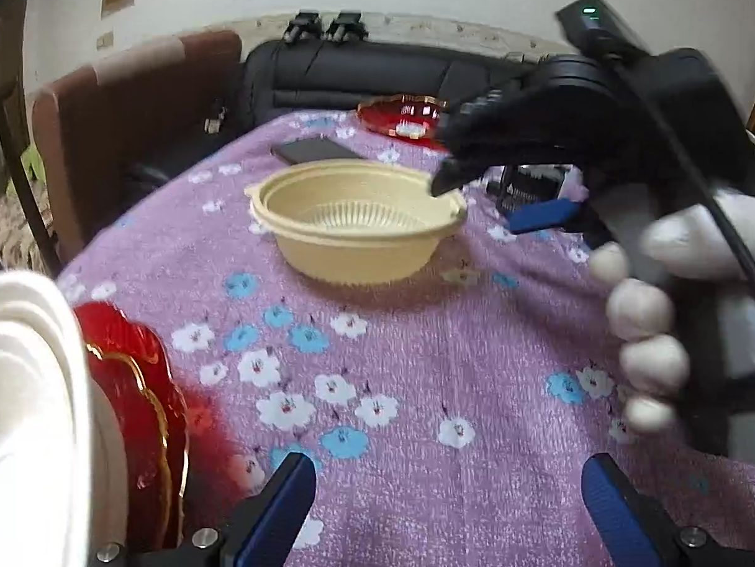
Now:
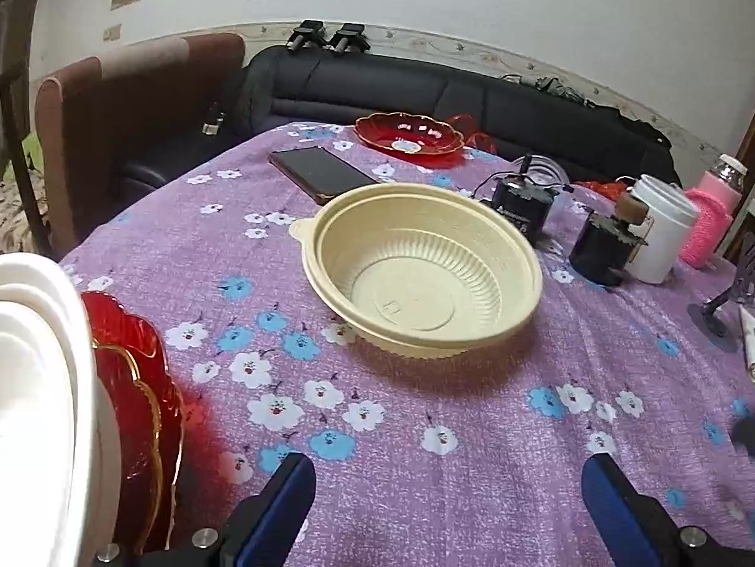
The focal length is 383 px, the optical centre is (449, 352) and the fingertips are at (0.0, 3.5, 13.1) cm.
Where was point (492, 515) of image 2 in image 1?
[512, 509]
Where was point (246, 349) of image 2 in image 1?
[253, 348]
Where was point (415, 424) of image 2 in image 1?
[430, 416]
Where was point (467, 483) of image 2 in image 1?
[485, 476]
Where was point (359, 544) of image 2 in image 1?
[376, 544]
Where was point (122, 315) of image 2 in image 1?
[123, 322]
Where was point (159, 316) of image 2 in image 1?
[165, 319]
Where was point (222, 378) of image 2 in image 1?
[230, 379]
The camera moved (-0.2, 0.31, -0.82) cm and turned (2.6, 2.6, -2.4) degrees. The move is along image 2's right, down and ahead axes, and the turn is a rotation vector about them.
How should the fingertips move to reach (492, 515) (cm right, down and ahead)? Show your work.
Match in image 1: (512, 509)
Lens distortion: small
With the camera's turn undone = (512, 509) rotated by (-2.6, -2.6, 2.4) degrees = (488, 531)
Shift in y = 531 - 515 = 16 px
Pixels from centre = 531 - 352 = 179 px
Depth = (focal length * move down - pixels from centre * move ahead) / shift = (383 * 0.31 - 179 * (-0.82)) / 16 = (118.73 - (-146.78)) / 16 = 265.51 / 16 = 16.6 cm
Right of the camera ~ 2.0 cm
Down from the camera ~ 7.6 cm
Offset = (right, down, depth) - fingertips = (2.0, 7.6, 16.6) - (0.0, 3.5, 13.1) = (2.0, 4.1, 3.5) cm
Between the fingers? no
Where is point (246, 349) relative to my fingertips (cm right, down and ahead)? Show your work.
Match in image 1: (253, 348)
Lens distortion: too large to triangulate
Depth by eye ~ 19.8 cm
Right of the camera ~ -11.7 cm
Down from the camera ~ -0.1 cm
Offset = (right, down, depth) - fingertips = (-11.7, -0.1, 19.8) - (0.0, 3.5, 13.1) = (-11.7, -3.6, 6.7) cm
Between the fingers? no
